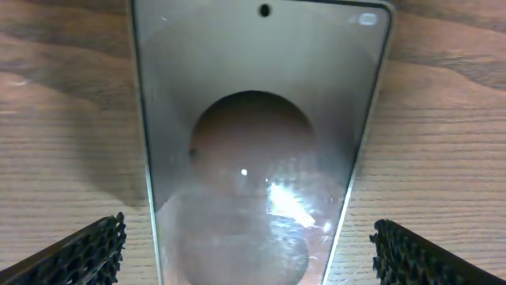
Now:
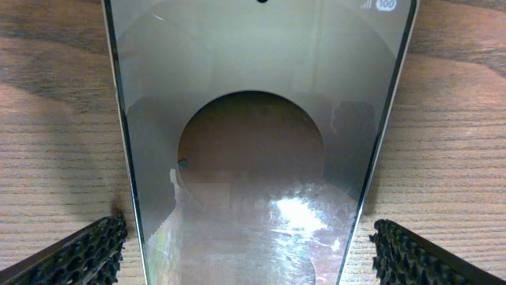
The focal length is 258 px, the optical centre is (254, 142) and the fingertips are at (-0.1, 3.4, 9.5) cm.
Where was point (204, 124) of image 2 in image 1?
[212, 120]
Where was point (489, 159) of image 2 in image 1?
[461, 152]
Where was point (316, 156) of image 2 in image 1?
[309, 149]
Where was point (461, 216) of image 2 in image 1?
[437, 202]
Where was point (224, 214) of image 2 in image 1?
[228, 198]
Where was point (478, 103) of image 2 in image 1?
[450, 103]
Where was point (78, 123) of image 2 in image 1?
[100, 119]
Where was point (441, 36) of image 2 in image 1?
[415, 45]
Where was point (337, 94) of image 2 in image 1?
[328, 94]
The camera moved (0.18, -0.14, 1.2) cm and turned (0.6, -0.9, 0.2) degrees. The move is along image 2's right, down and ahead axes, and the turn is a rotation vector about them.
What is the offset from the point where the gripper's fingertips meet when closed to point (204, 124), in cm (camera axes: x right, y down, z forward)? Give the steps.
Match in image 1: (212, 120)
Lens distortion: small
Without the rotation = (212, 120) rotated by (-0.6, 0.9, -0.2) degrees = (216, 123)
Parallax in x = 216 - 204 = 12 px
Pixels from centre = 216 - 254 = -38 px
Depth = (focal length × move right - pixels from centre × move ahead) / parallax = (258 × 0.18 - (-38) × 1.2) / 12 = (46.44 - (-45.6)) / 12 = 92.04 / 12 = 7.7 cm
Right of the camera = (x - centre x) × depth / focal length = (204 - 254) × 7.7 / 258 = -1.5 cm
Down from the camera = (y - centre y) × depth / focal length = (124 - 142) × 7.7 / 258 = -0.5 cm
From the fingertips = (right, down, depth) - fingertips = (-1.5, -0.5, 7.7) - (-0.1, 3.4, 9.5) = (-1.4, -3.9, -1.8) cm
Between the fingers? no
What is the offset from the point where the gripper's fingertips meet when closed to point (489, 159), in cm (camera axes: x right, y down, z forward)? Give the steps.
Match in image 1: (461, 152)
Lens distortion: small
Without the rotation = (461, 152) rotated by (-0.6, 0.9, -0.2) degrees = (468, 154)
Parallax in x = 468 - 489 = -21 px
Pixels from centre = 468 - 254 = 214 px
Depth = (focal length × move right - pixels from centre × move ahead) / parallax = (258 × 0.18 - 214 × 1.2) / (-21) = (46.44 - 256.8) / (-21) = -210.36 / (-21) = 10.0 cm
Right of the camera = (x - centre x) × depth / focal length = (489 - 254) × 10.0 / 258 = 9.1 cm
Down from the camera = (y - centre y) × depth / focal length = (159 - 142) × 10.0 / 258 = 0.7 cm
From the fingertips = (right, down, depth) - fingertips = (9.1, 0.7, 10.0) - (-0.1, 3.4, 9.5) = (9.2, -2.7, 0.5) cm
Between the fingers? no
